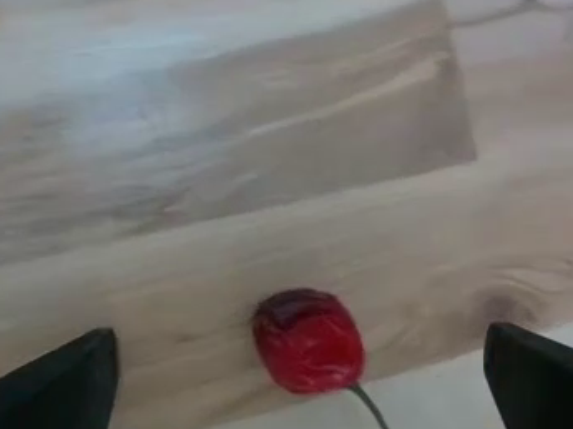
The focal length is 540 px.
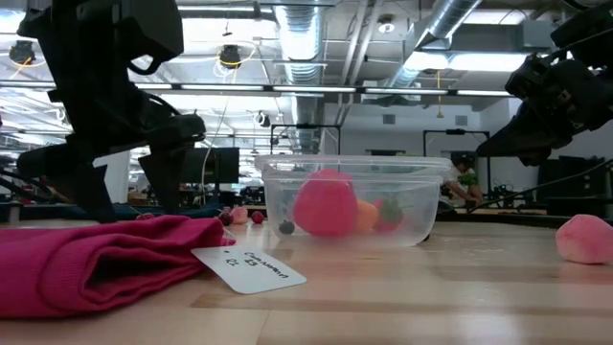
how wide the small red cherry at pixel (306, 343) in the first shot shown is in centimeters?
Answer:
Just about 2.0 centimetres.
